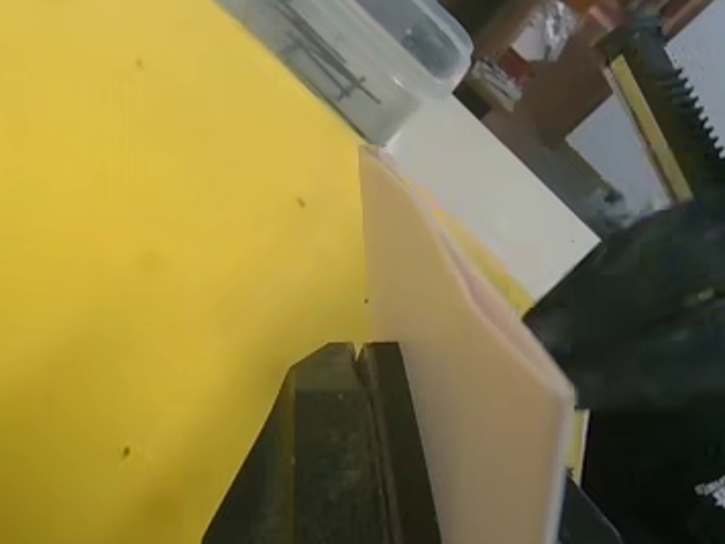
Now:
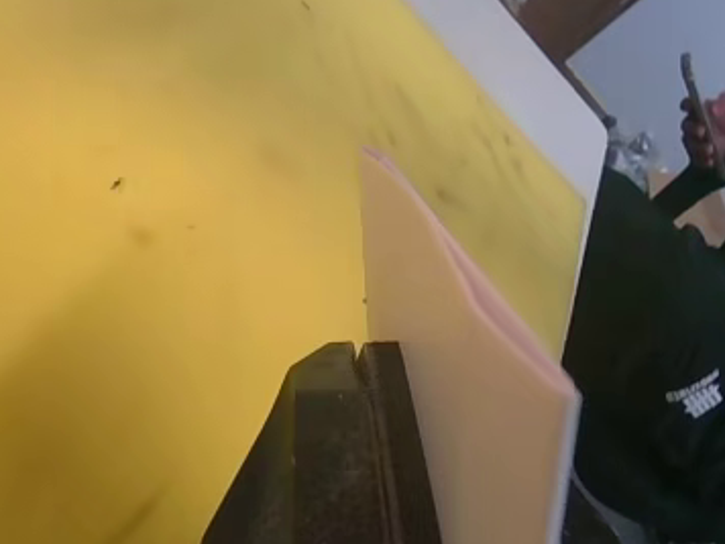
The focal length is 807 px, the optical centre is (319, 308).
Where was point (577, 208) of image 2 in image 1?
hidden
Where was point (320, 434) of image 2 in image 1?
on the gripper
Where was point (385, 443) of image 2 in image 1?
on the gripper
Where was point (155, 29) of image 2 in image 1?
[158, 269]
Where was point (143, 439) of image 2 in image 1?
out of view
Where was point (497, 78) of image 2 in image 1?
[494, 218]
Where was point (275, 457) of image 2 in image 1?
on the gripper
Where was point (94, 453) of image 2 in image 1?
out of view
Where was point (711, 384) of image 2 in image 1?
out of view
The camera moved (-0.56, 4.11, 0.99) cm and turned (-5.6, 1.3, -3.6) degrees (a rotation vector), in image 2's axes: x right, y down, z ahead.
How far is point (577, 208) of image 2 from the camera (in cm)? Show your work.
In image 1: hidden, so can't triangulate
Depth by eye ≈ 40.8 cm
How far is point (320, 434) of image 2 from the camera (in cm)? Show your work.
In image 1: it moves with the camera, so can't triangulate
Depth by eye ≈ 7.0 cm
